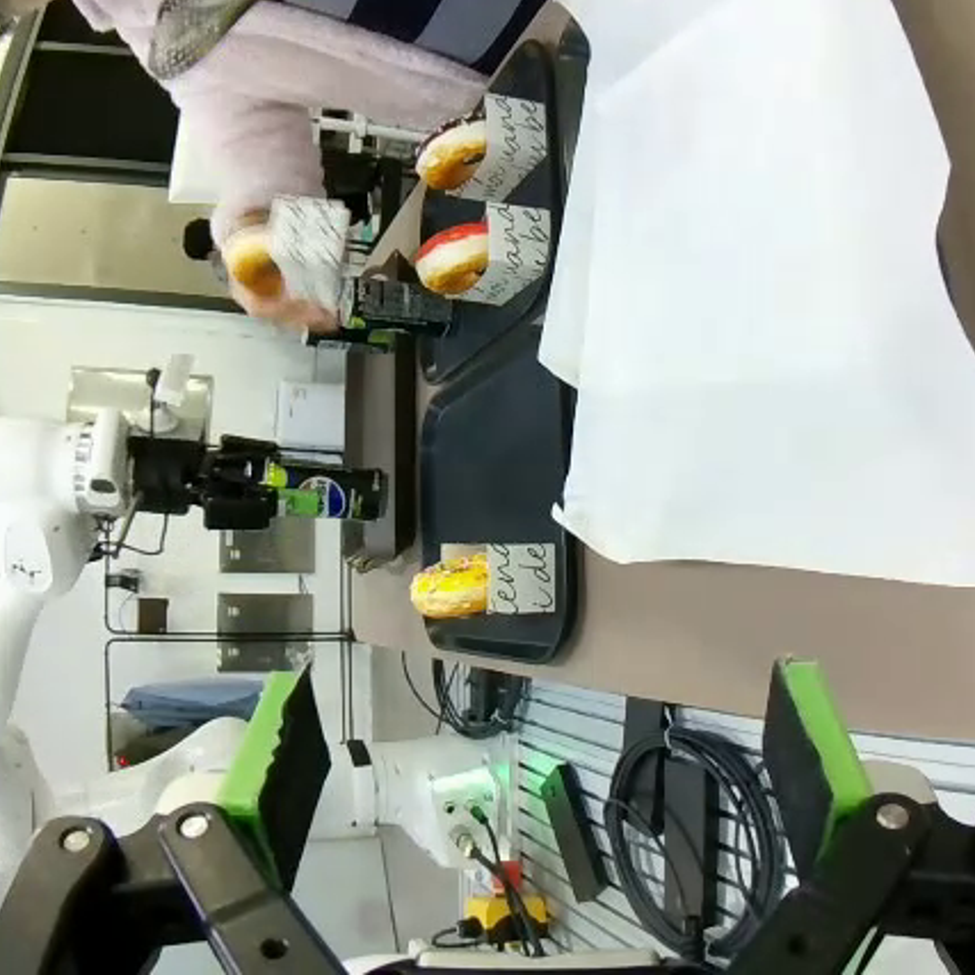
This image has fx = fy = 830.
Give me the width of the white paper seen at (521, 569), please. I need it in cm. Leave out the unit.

4.7

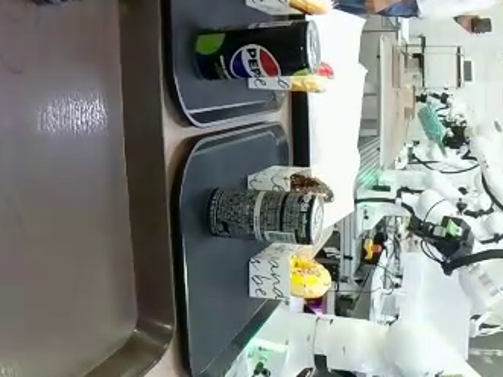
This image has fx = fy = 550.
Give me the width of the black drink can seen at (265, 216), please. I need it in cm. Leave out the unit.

5.1

